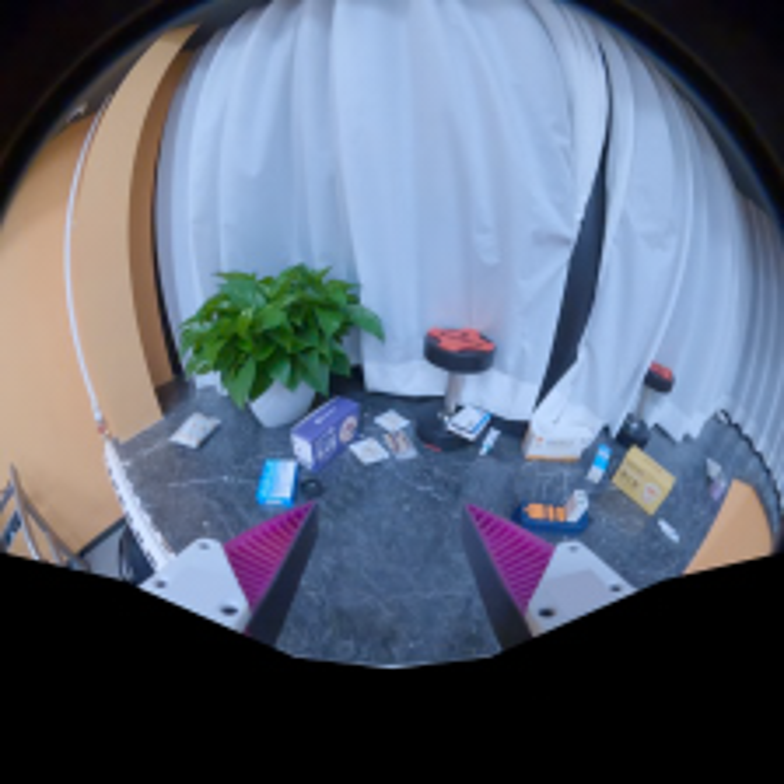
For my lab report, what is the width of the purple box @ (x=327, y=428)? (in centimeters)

9.5 centimeters

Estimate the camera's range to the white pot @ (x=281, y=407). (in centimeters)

73.1 centimeters

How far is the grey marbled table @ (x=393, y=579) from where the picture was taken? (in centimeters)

44.7 centimeters

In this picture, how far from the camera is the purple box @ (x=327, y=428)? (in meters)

0.649 meters

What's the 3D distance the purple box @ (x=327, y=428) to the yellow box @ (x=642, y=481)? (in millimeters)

786 millimeters

